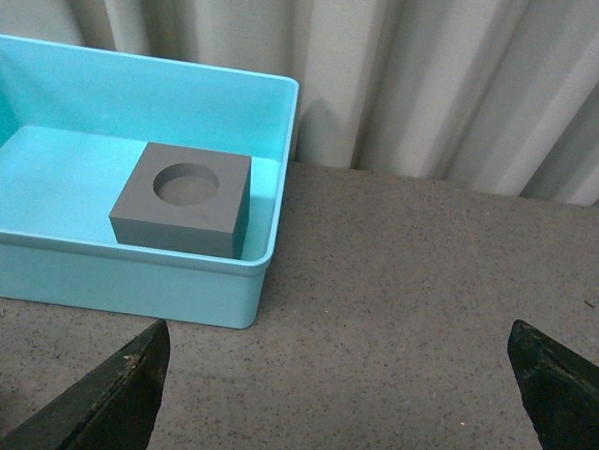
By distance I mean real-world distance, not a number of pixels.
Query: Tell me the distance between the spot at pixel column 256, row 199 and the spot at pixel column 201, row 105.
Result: 4.6 inches
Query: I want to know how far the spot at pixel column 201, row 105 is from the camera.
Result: 17.4 inches
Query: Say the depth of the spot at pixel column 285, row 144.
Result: 13.3 inches
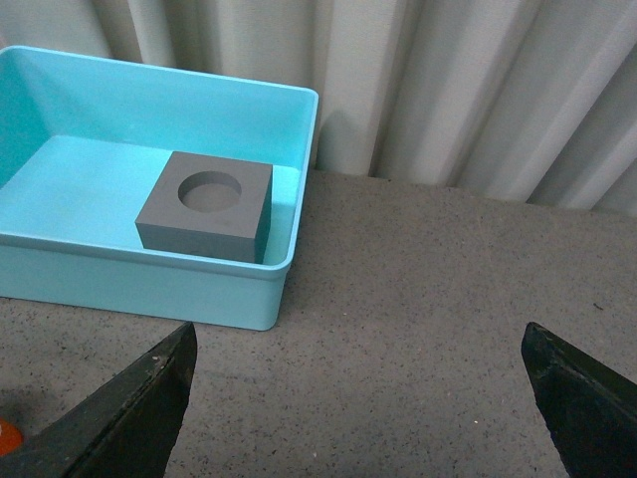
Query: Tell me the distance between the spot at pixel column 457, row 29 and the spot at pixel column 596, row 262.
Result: 11.6 inches
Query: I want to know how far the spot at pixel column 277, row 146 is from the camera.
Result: 18.1 inches
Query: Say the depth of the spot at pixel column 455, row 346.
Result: 13.6 inches
